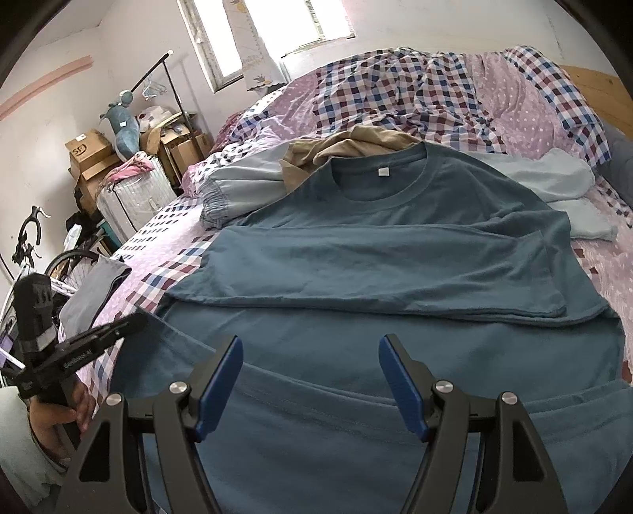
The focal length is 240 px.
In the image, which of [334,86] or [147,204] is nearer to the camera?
[334,86]

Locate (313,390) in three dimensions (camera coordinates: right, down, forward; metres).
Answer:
(0.000, 0.080, 0.154)

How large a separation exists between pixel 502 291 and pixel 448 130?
53.1cm

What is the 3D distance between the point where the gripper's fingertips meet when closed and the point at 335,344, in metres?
0.057

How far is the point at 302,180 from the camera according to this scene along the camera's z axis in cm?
44.9

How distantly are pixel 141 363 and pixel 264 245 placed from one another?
23.5 centimetres

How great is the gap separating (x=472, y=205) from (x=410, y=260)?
5.15 inches

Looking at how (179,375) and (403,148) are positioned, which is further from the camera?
(403,148)

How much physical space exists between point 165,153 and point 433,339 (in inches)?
65.33

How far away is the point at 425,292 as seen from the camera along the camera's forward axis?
18.9 centimetres

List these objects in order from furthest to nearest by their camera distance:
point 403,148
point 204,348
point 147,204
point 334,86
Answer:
point 147,204, point 334,86, point 403,148, point 204,348

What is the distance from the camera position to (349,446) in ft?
0.399

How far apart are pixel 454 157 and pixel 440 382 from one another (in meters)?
0.337

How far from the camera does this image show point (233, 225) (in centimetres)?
42.3

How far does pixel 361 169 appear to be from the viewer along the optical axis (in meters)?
0.346

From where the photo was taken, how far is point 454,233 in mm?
237

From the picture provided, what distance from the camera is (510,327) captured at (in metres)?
0.142

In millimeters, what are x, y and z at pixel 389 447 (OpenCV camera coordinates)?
(46, 105, 114)

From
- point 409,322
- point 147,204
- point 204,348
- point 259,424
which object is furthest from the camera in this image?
point 147,204

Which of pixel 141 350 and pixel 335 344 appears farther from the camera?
pixel 141 350

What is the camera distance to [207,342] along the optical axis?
0.220 m

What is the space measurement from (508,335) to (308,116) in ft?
2.641

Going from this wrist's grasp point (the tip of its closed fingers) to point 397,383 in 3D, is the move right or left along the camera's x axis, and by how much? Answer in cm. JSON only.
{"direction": "right", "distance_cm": 3.2}

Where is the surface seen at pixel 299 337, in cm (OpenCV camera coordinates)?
(-1.1, 5.2, 19.4)

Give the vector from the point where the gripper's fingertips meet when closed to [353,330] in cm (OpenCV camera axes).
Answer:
(3.1, 0.8, 5.8)

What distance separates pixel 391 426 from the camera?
0.123m

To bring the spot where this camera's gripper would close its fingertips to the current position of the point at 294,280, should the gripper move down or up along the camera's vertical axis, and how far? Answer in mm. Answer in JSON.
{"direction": "up", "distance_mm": 29}
